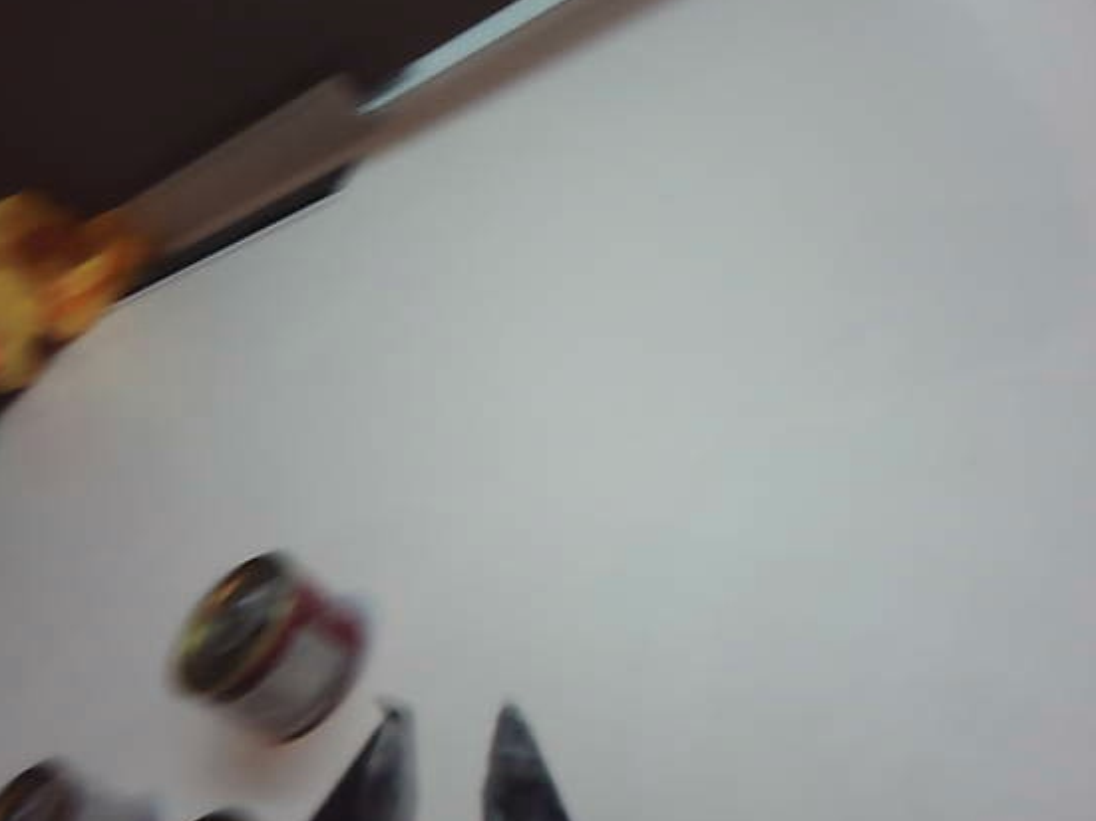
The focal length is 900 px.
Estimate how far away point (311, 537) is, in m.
0.39
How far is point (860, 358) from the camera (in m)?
0.27
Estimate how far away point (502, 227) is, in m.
0.49
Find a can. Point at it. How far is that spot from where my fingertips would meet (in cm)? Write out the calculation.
Where the fingertips would meet: at (457, 718), depth ≈ 9.6 cm
Can: at (267, 647), depth ≈ 29.3 cm
Forward = object depth - fingertip depth = 29.3 - 9.6 = 19.7 cm
Right of the fingertips ≈ -8.0 cm
Down from the fingertips ≈ 5.3 cm
Total distance = sqrt(forward^2 + right^2 + down^2) = sqrt(19.7^2 + (-8.0)^2 + 5.3^2) = 21.9 cm
